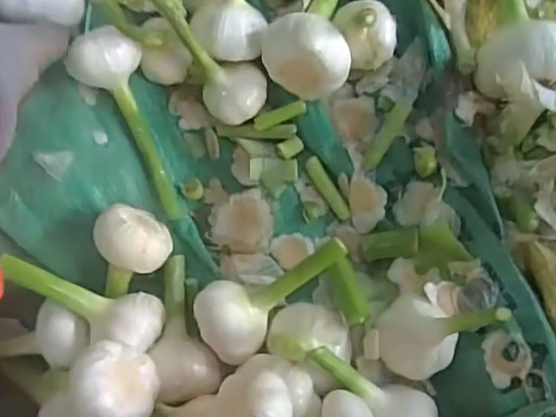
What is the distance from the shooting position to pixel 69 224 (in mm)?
427

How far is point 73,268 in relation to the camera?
0.438 m

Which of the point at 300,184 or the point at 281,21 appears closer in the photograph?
the point at 281,21

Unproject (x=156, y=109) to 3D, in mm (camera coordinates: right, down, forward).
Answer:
(-91, -75, 456)

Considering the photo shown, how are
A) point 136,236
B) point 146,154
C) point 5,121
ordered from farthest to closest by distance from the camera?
point 146,154 > point 136,236 > point 5,121

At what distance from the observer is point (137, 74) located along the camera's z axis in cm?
44.9

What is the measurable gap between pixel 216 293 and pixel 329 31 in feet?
0.614

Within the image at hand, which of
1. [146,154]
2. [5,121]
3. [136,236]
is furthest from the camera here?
[146,154]

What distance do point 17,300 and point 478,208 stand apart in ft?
1.152

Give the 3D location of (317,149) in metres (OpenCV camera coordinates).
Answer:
(0.029, -0.043, 0.439)

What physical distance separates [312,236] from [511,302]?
14.1cm

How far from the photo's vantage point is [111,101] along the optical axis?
436 mm

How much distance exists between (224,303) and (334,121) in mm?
157

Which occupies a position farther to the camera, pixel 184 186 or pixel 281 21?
pixel 184 186

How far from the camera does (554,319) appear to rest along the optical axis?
386mm

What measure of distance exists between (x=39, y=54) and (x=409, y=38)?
250 mm

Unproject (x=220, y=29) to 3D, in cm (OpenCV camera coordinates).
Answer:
(-3.9, -12.0, 40.7)

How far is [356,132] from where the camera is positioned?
0.441 meters

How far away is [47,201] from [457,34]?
0.312 meters

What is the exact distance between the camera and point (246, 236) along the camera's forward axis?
0.432 meters

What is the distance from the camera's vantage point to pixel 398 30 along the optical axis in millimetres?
434

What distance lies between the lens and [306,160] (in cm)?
44.2

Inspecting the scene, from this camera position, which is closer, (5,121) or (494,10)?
(5,121)
